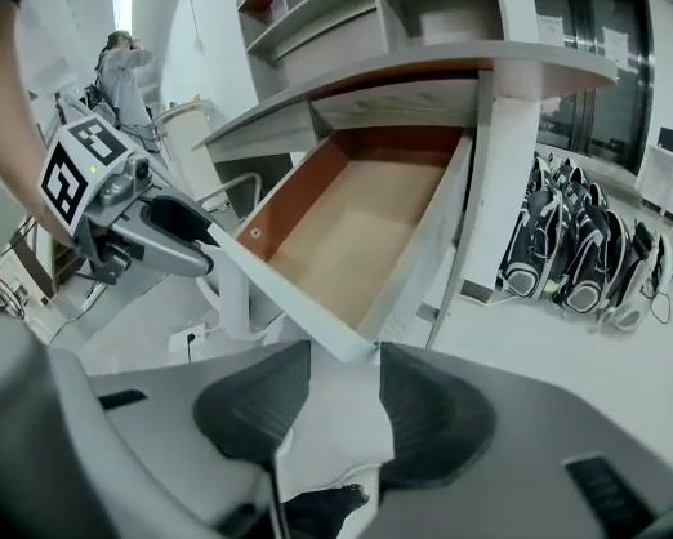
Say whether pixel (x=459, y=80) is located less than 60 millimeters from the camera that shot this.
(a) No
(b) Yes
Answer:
a
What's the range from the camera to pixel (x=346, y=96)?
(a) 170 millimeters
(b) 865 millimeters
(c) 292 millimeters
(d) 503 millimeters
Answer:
a
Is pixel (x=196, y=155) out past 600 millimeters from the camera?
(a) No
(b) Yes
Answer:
b
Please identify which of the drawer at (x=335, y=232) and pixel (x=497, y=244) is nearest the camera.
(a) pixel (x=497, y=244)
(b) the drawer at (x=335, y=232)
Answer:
b
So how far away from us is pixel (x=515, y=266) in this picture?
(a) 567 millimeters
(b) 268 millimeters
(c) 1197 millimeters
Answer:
a
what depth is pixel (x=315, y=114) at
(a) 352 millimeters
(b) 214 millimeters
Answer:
b
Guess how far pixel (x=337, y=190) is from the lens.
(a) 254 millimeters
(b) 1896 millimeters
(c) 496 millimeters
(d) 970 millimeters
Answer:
a
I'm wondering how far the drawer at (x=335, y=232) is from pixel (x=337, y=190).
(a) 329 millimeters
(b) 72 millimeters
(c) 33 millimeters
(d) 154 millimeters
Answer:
b
